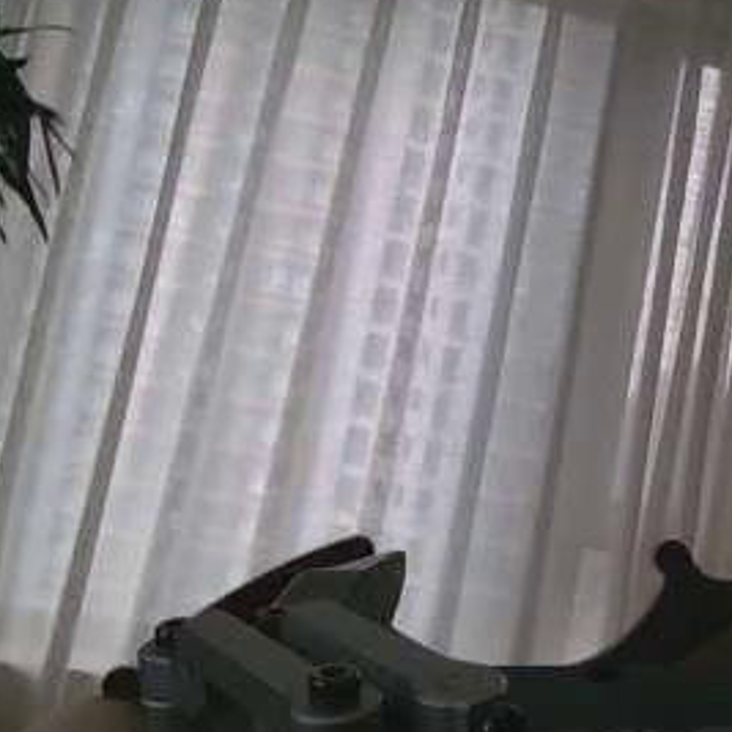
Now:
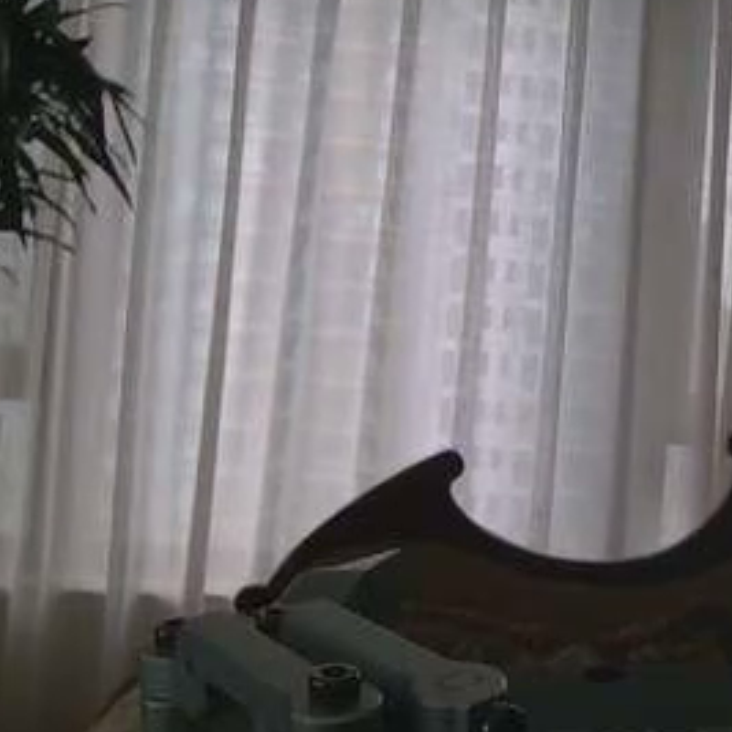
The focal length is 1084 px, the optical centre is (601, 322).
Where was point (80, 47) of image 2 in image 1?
[15, 67]
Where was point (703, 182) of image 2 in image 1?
[647, 282]
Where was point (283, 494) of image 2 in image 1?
[170, 563]
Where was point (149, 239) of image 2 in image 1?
[59, 279]
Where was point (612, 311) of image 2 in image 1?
[542, 404]
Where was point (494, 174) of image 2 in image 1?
[435, 251]
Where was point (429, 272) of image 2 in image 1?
[355, 345]
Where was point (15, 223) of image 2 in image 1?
out of view
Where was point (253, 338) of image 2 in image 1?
[158, 395]
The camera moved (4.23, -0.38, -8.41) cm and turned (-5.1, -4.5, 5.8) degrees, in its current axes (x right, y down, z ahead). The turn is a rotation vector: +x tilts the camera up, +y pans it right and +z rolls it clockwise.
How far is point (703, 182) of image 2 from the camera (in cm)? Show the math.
In image 1: (647, 282)
Lens distortion: small
With the camera's turn undone = (647, 282) rotated by (5.1, 4.5, -5.8) degrees = (724, 175)
Disparity in x = 724 - 703 = 21 px
Pixels from centre = 724 - 601 = 123 px
Depth = (focal length * move right - pixels from centre * move ahead) / disparity = (1084 * 4.23 - 123 * (-8.41)) / 21 = (4585.32 - (-1034.43)) / 21 = 5619.75 / 21 = 267.6 cm
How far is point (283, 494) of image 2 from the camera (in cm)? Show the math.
In image 1: (170, 563)
Lens distortion: small
With the camera's turn undone = (170, 563) rotated by (5.1, 4.5, -5.8) degrees = (292, 495)
Disparity in x = 292 - 283 = 9 px, too small to triangulate
Depth ≈ 245.6 cm
